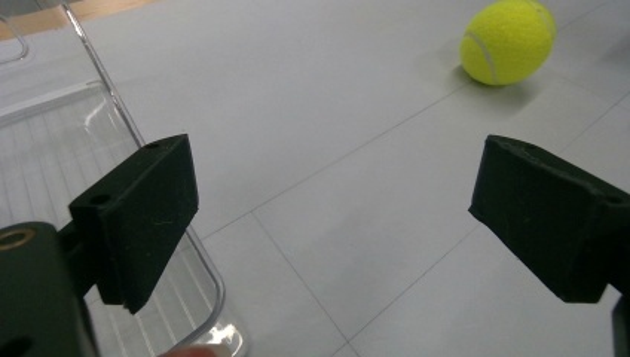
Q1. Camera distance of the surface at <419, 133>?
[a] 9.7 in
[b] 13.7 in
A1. [a]

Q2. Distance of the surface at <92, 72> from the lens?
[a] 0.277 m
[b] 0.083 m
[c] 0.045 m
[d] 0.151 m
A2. [a]

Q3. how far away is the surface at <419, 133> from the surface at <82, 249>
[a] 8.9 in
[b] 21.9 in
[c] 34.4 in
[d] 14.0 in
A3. [a]

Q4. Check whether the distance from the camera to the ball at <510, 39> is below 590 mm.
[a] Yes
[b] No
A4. [a]

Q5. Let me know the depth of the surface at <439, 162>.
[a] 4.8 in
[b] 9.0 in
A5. [b]

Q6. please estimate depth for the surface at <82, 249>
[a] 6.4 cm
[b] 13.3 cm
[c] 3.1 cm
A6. [a]

